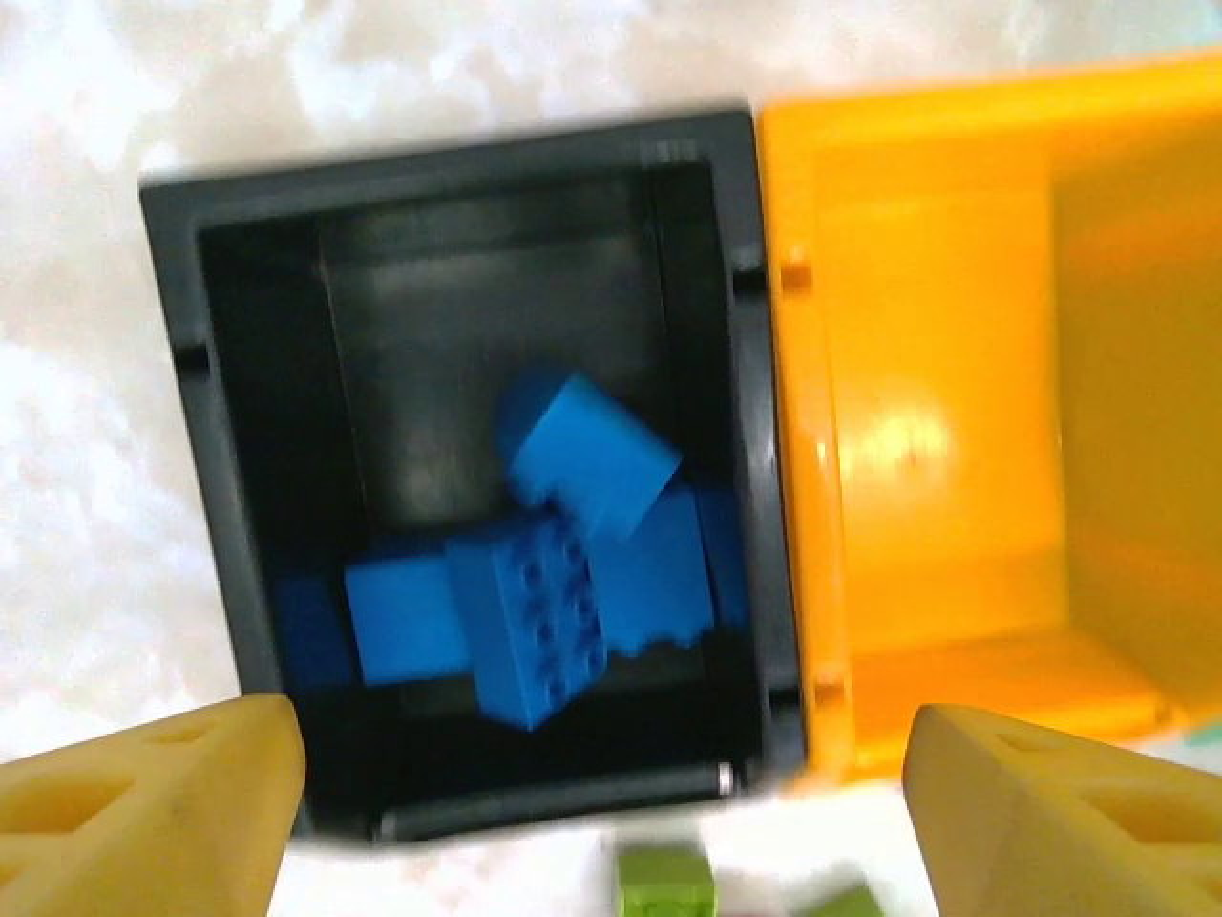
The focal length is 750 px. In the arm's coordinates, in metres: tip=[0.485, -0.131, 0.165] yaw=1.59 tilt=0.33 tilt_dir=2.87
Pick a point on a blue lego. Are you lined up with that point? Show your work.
Blue lego: pixel (520, 574)
Spot straight below the gripper: (565, 544)
Gap right in the picture ≈ -0.011 m
Gap up in the picture ≈ -0.004 m
Picture right, in the arm's axes = (cos(yaw), sin(yaw)) = (cos(1.59), sin(1.59)) = (-0.019, 1.000)
Picture up, in the arm's axes = (-sin(yaw), cos(yaw)) = (-1.000, -0.019)
Move = gap right × picture right + gap up × picture up = -0.011 × (-0.019, 1.000) + (-0.004) × (-1.000, -0.019) = (0.004, -0.011) m
Target = tip + move = (0.485, -0.131) + (0.004, -0.011) = (0.489, -0.142) m
Distance to move = √(0.004² + (-0.011)²) = 0.012 m
Lined up (within 0.02 m)? 0.012 < 0.02, so yes
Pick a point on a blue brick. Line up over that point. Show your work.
Blue brick: pixel (652, 574)
Spot straight below the gripper: (565, 544)
Gap right in the picture ≈ 0.024 m
Gap up in the picture ≈ -0.009 m
Picture right, in the arm's axes = (cos(yaw), sin(yaw)) = (cos(1.59), sin(1.59)) = (-0.019, 1.000)
Picture up, in the arm's axes = (-sin(yaw), cos(yaw)) = (-1.000, -0.019)
Move = gap right × picture right + gap up × picture up = 0.024 × (-0.019, 1.000) + (-0.009) × (-1.000, -0.019) = (0.009, 0.024) m
Target = tip + move = (0.485, -0.131) + (0.009, 0.024) = (0.494, -0.107) m
Distance to move = √(0.009² + 0.024²) = 0.026 m
Lined up before the move (within 0.02 m)? 0.026 ≥ 0.02, so no
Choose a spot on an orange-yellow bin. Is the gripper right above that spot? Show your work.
Orange-yellow bin: pixel (995, 256)
Spot straight below the gripper: (565, 544)
Gap right in the picture ≈ 0.134 m
Gap up in the picture ≈ 0.079 m
Picture right, in the arm's axes = (cos(yaw), sin(yaw)) = (cos(1.59), sin(1.59)) = (-0.019, 1.000)
Picture up, in the arm's axes = (-sin(yaw), cos(yaw)) = (-1.000, -0.019)
Move = gap right × picture right + gap up × picture up = 0.134 × (-0.019, 1.000) + 0.079 × (-1.000, -0.019) = (-0.082, 0.132) m
Target = tip + move = (0.485, -0.131) + (-0.082, 0.132) = (0.403, 0.001) m
Distance to move = √((-0.082)² + 0.132²) = 0.155 m
Lined up (within 0.02 m)? 0.155 ≥ 0.02, so no
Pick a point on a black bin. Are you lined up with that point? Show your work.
Black bin: pixel (354, 306)
Spot straight below the gripper: (565, 544)
Gap right in the picture ≈ -0.060 m
Gap up in the picture ≈ 0.063 m
Picture right, in the arm's axes = (cos(yaw), sin(yaw)) = (cos(1.59), sin(1.59)) = (-0.019, 1.000)
Picture up, in the arm's axes = (-sin(yaw), cos(yaw)) = (-1.000, -0.019)
Move = gap right × picture right + gap up × picture up = -0.060 × (-0.019, 1.000) + 0.063 × (-1.000, -0.019) = (-0.062, -0.061) m
Target = tip + move = (0.485, -0.131) + (-0.062, -0.061) = (0.423, -0.192) m
Distance to move = √((-0.062)² + (-0.061)²) = 0.087 m
Lined up (within 0.02 m)? 0.087 ≥ 0.02, so no
